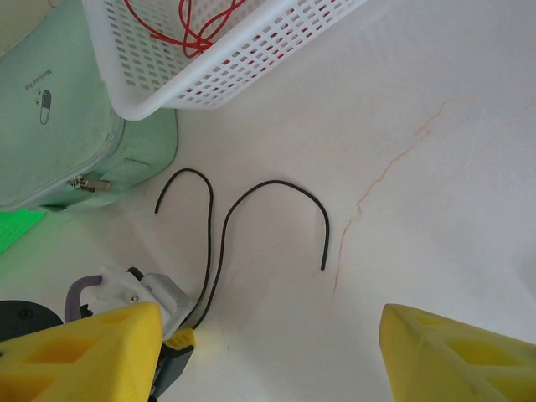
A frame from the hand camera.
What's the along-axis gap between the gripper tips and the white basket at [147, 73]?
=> The approach-axis offset between the TCP and the white basket at [147, 73] is 277 millimeters.
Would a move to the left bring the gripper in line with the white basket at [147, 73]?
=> yes
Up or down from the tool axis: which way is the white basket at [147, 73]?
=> In the gripper's own frame, pointing straight at the white basket at [147, 73] requires the gripper to move up.
